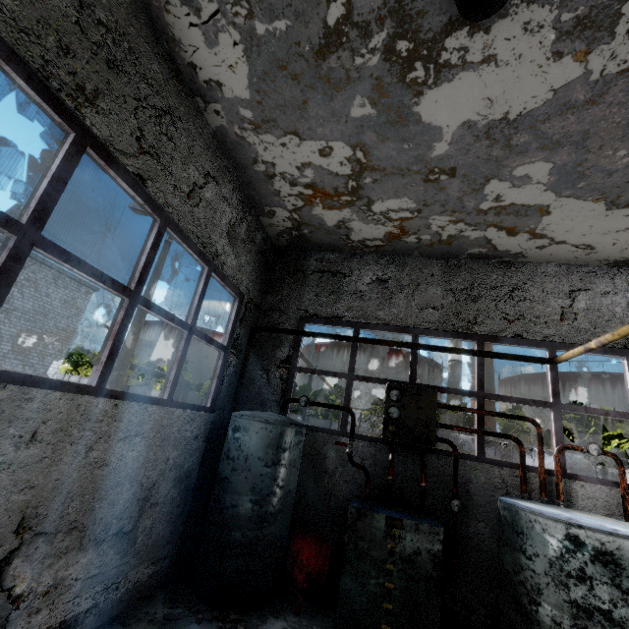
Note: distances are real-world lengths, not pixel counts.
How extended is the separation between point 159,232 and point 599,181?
21.4ft

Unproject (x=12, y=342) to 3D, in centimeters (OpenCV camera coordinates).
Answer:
(-2228, 207, 2319)

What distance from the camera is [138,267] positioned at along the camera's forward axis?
159 inches

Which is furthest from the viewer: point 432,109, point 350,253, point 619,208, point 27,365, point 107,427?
point 27,365

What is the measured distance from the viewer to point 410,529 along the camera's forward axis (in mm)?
4797

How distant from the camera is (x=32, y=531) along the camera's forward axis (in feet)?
9.78

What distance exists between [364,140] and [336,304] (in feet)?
11.8

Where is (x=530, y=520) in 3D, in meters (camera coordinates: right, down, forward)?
(2.87, 2.74, 4.19)

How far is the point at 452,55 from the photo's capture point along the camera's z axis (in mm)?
3588

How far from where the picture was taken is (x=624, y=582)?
3.50 m

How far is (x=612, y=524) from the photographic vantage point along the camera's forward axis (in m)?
4.29

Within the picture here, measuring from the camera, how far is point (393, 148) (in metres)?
4.87

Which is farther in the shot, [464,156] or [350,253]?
[350,253]

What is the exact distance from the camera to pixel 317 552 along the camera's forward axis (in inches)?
198

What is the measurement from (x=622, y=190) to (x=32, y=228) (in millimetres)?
7631

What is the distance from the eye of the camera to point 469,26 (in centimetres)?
332

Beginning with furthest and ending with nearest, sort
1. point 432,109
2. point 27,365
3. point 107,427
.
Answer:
point 27,365, point 432,109, point 107,427

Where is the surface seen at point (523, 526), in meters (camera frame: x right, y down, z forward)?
(2.82, 2.86, 4.25)

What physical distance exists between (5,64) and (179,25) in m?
2.14

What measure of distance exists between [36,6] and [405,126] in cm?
406

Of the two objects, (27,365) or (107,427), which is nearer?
(107,427)

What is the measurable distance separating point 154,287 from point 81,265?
9.21 m

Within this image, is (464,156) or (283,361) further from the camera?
(283,361)
